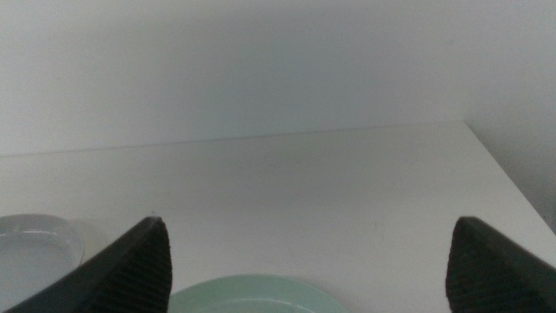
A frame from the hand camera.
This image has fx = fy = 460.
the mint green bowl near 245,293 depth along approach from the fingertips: 19 cm
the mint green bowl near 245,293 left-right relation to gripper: left
